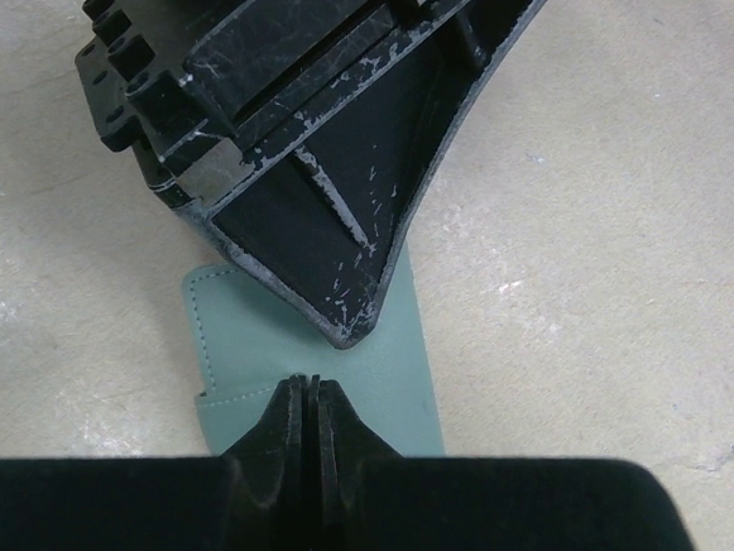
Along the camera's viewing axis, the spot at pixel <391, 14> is 8.7 centimetres out.
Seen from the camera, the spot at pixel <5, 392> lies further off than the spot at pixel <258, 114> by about 8.4 centimetres.
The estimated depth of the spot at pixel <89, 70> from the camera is 10.1 centimetres.
